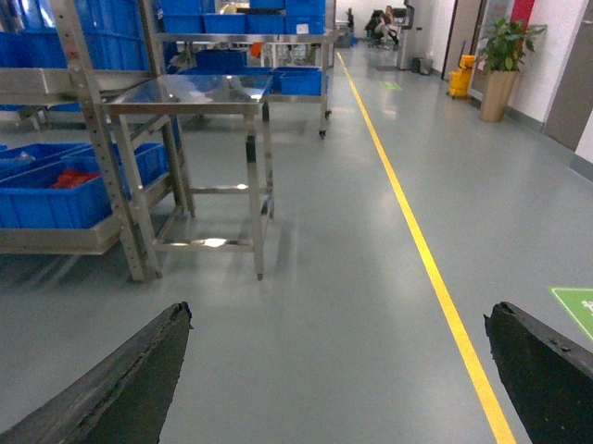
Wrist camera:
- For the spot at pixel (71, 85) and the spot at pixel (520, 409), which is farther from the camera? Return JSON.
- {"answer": "spot at pixel (71, 85)"}
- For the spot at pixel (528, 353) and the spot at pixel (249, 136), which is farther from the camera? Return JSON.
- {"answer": "spot at pixel (249, 136)"}
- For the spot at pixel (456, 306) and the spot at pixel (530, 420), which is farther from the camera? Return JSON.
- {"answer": "spot at pixel (456, 306)"}
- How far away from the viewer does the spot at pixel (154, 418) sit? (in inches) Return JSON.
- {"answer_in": 3.2}
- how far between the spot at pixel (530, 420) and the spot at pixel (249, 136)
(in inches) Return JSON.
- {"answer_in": 52.1}
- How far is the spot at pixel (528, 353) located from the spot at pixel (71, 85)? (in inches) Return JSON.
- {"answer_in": 57.8}
